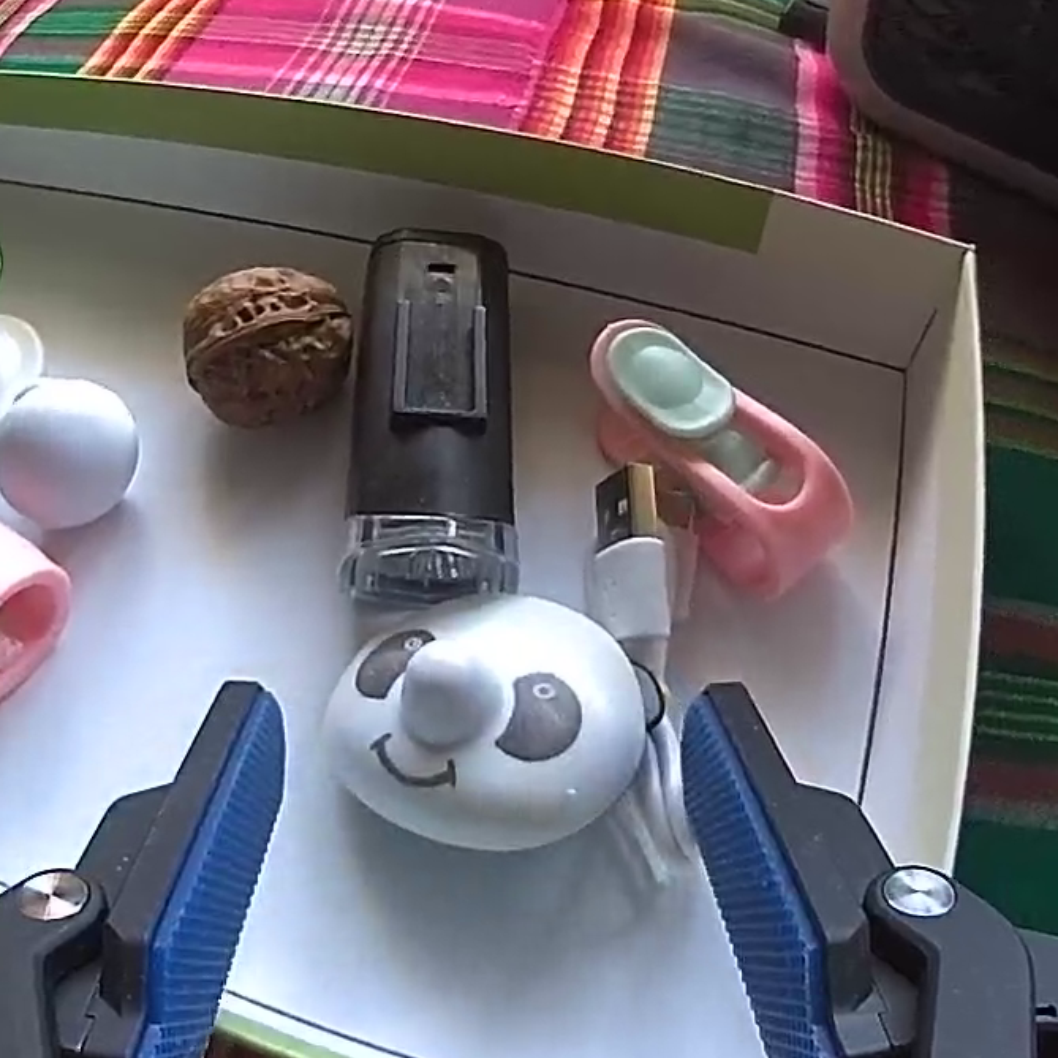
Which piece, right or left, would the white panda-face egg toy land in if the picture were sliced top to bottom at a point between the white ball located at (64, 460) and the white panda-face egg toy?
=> right
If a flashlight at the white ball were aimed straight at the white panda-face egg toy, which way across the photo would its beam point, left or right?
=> right
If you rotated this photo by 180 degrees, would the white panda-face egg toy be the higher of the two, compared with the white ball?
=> yes
